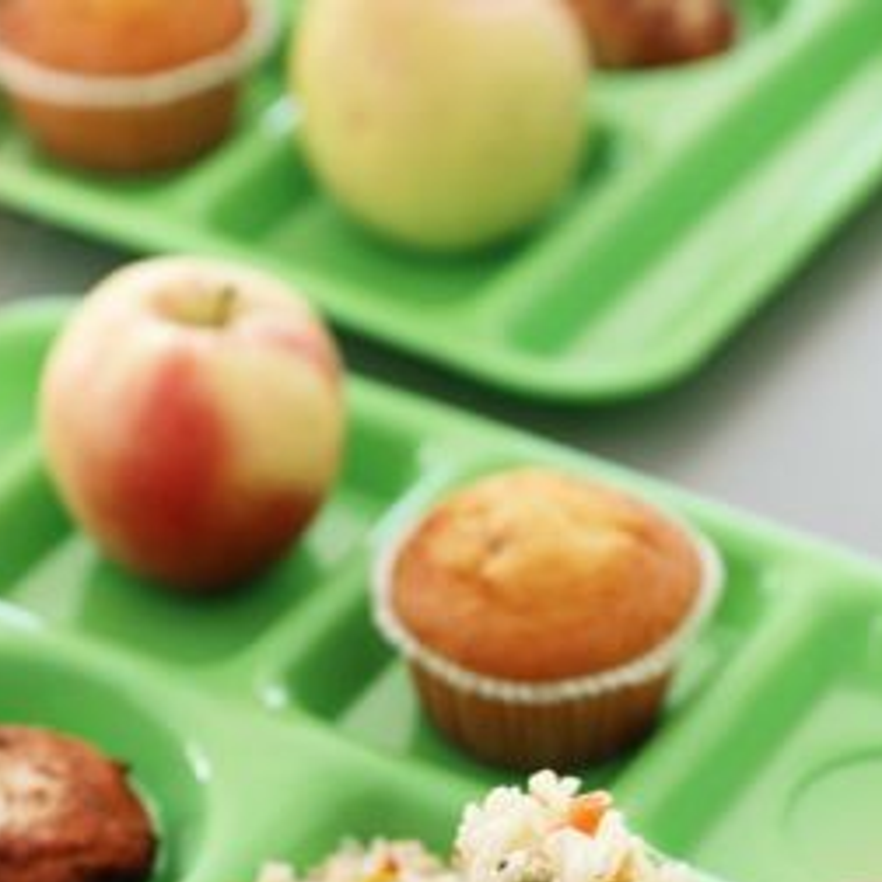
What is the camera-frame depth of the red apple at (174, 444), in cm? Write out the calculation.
Edges: (190, 256), (190, 591)
Actual size across the view ≈ 7.4 cm
Size in the image = 591 - 256 = 335 px
Focal length ≈ 4870 px
Distance = focal length · actual size / size in the image = 4870 · 7.4 / 335 = 107.6 cm
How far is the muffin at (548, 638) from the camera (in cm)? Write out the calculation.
Edges: (372, 588), (722, 588)
Actual size across the view ≈ 7.5 cm
Size in the image = 722 - 372 = 350 px
Distance = focal length · actual size / size in the image = 4870 · 7.5 / 350 = 104.4 cm
